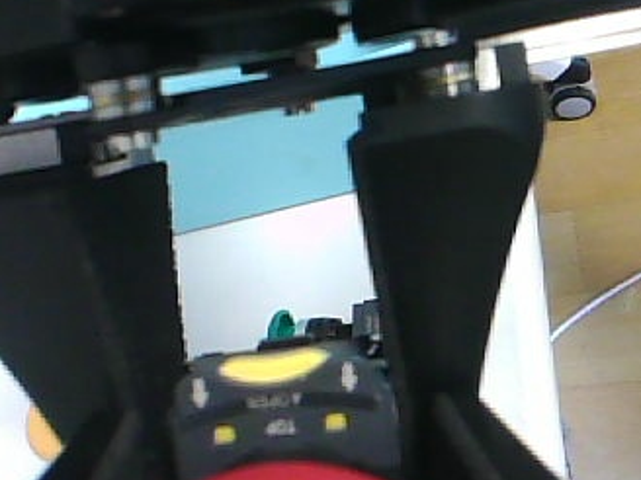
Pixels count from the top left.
the surface at 163,34 observed depth	4 inches.
nearest to cam (the surface at 212,287|the surface at 243,418)	The surface at 243,418.
the surface at 163,34 to the surface at 391,63 straight line	1 inch.
measured depth of the surface at 92,194	5 inches.
